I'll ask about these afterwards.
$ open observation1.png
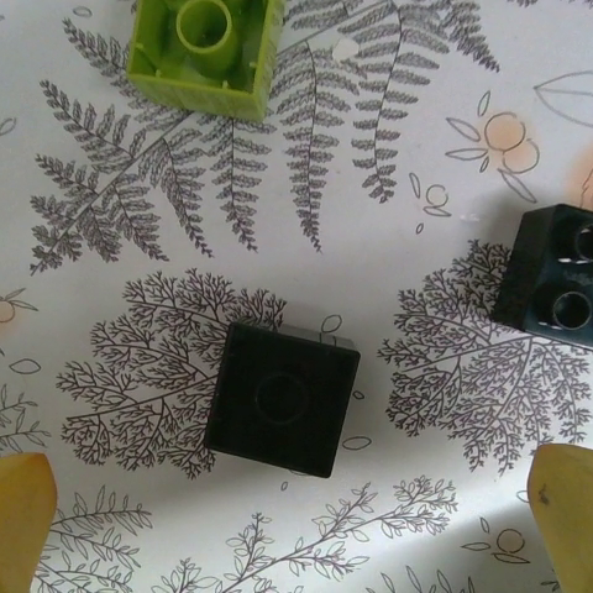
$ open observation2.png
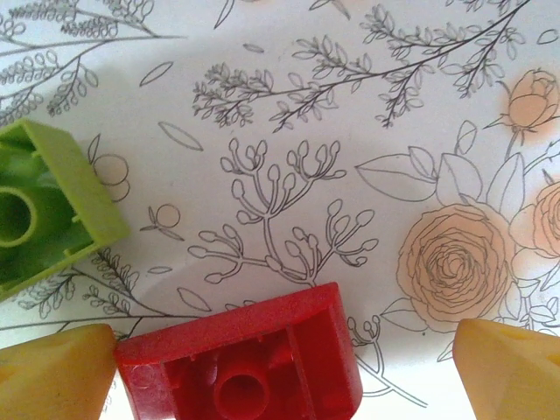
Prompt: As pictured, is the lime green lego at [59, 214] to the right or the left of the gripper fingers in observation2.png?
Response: Left.

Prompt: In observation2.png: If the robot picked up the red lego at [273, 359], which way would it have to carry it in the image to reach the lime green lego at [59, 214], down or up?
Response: Up.

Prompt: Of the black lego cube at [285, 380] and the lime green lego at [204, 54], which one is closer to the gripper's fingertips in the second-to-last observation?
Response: The black lego cube.

